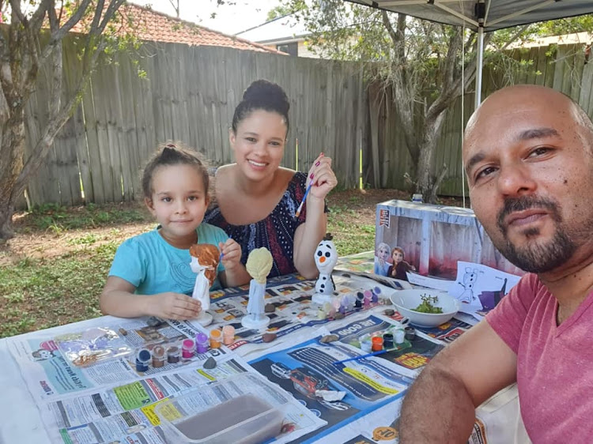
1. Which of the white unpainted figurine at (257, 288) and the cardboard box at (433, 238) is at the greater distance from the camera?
the cardboard box
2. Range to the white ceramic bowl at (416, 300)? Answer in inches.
around 52.1in
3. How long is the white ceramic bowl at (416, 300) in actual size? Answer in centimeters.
around 13.9cm
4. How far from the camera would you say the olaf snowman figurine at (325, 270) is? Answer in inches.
around 53.7in
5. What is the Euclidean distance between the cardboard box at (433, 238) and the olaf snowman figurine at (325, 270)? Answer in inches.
around 11.0in
